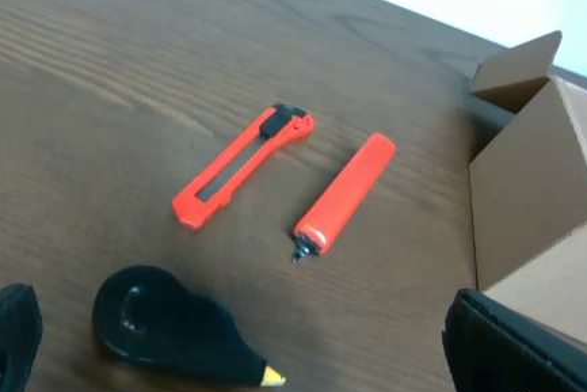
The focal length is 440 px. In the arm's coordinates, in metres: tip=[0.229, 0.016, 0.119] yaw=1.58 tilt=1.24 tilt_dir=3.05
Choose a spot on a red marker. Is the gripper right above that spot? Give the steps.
Red marker: at (320, 227)
Where the gripper would land: below the picture
Gap right in the picture ≈ 0.078 m
Gap up in the picture ≈ 0.105 m
Picture right, in the arm's axes = (cos(yaw), sin(yaw)) = (cos(1.58), sin(1.58)) = (-0.009, 1.000)
Picture up, in the arm's axes = (-sin(yaw), cos(yaw)) = (-1.000, -0.009)
Move = gap right × picture right + gap up × picture up = 0.078 × (-0.009, 1.000) + 0.105 × (-1.000, -0.009) = (-0.106, 0.077) m
New position = tip + move = (0.229, 0.016) + (-0.106, 0.077) = (0.123, 0.093) m
Distance to move = √((-0.106)² + 0.077²) = 0.131 m
Lined up (within 0.02 m)? 0.131 ≥ 0.02, so no
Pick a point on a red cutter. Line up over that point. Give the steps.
Red cutter: at (284, 125)
Where the gripper would land: below the picture
Gap right in the picture ≈ 0.066 m
Gap up in the picture ≈ 0.200 m
Picture right, in the arm's axes = (cos(yaw), sin(yaw)) = (cos(1.58), sin(1.58)) = (-0.009, 1.000)
Picture up, in the arm's axes = (-sin(yaw), cos(yaw)) = (-1.000, -0.009)
Move = gap right × picture right + gap up × picture up = 0.066 × (-0.009, 1.000) + 0.200 × (-1.000, -0.009) = (-0.201, 0.064) m
New position = tip + move = (0.229, 0.016) + (-0.201, 0.064) = (0.028, 0.080) m
Distance to move = √((-0.201)² + 0.064²) = 0.211 m
Lined up already (within 0.02 m)? 0.211 ≥ 0.02, so no
